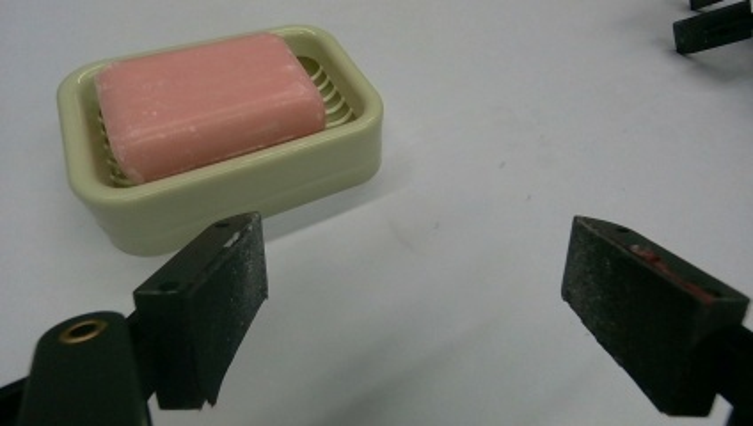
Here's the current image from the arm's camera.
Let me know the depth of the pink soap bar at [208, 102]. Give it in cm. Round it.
14 centimetres
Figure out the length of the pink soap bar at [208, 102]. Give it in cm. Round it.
7 centimetres
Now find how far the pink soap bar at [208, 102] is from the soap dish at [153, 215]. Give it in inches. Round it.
2 inches
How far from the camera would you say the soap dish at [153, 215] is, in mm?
136 millimetres
